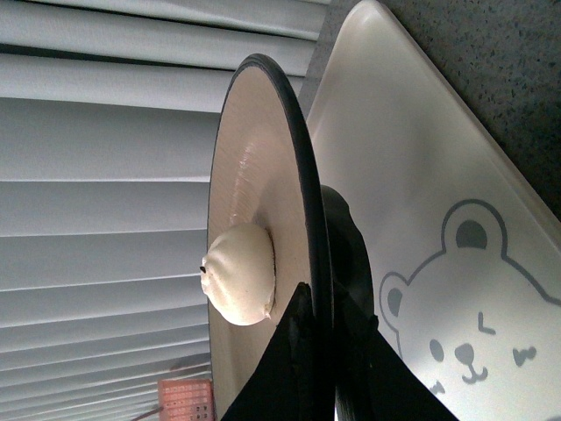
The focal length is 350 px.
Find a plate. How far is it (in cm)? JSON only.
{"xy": [264, 175], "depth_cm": 18.7}
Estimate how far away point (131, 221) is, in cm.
48.0
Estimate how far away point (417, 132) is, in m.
0.175
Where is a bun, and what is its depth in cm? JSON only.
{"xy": [238, 273], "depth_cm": 17.4}
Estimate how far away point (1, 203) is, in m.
0.419
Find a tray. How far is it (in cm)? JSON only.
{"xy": [412, 210], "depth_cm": 18.0}
